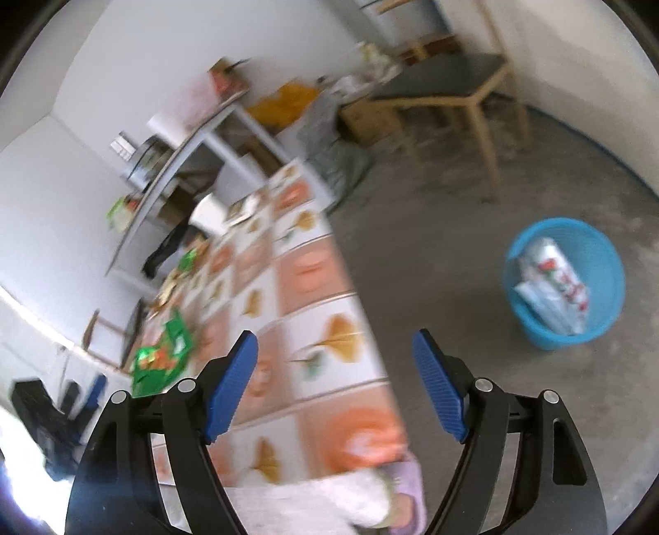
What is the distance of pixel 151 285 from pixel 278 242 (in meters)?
1.54

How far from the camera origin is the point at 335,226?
1.12 meters

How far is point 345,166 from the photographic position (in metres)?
1.10

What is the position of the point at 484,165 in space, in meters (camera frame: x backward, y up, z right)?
(-0.789, 0.400, 0.571)

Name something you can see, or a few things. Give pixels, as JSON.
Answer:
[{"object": "bin", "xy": [564, 284]}]

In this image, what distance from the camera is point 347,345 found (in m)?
0.23

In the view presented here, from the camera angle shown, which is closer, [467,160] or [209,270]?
[209,270]

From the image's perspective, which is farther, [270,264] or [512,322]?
[512,322]

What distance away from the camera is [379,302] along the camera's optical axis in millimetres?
787

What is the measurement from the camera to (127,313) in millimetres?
1487

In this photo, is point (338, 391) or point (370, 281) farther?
point (370, 281)

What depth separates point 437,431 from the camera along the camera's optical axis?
0.49 metres

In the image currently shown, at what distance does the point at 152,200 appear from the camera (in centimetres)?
83.5

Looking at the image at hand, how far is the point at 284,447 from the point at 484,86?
75.0 cm

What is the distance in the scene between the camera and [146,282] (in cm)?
138.4

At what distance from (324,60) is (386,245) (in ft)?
5.10

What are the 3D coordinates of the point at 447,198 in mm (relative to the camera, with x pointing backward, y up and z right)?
(-827, 256, 404)

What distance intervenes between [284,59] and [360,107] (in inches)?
34.62
